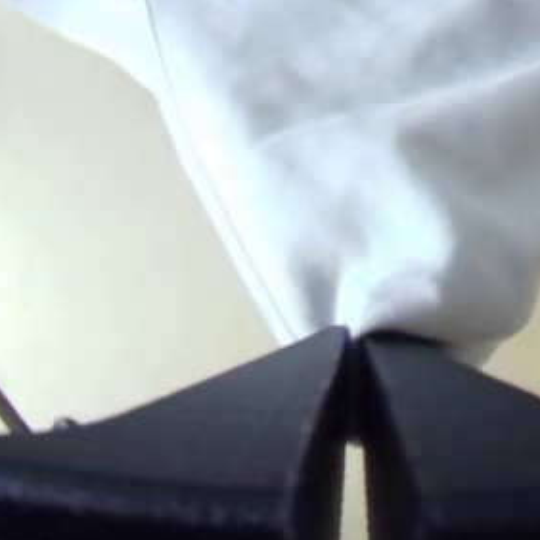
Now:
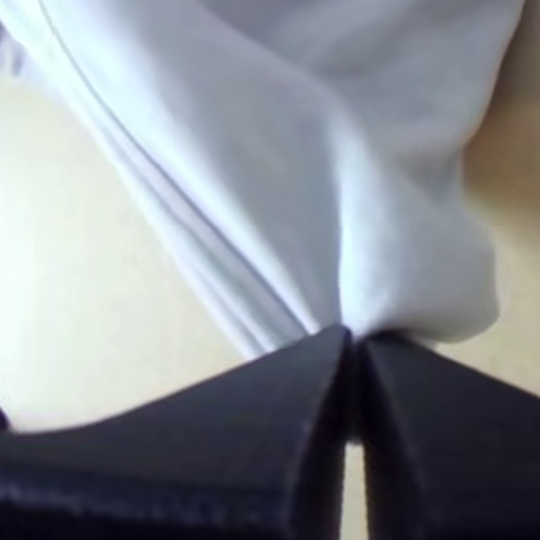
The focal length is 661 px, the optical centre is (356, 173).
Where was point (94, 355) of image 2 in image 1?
hidden
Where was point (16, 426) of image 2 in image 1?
hidden
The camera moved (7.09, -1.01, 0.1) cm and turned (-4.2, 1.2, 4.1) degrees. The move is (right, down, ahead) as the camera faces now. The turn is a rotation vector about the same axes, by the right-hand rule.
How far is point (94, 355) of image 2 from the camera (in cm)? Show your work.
Same point in image 1: hidden, so can't triangulate
Depth ≈ 28.4 cm
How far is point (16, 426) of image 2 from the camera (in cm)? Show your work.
Same point in image 1: hidden, so can't triangulate
Depth ≈ 32.3 cm
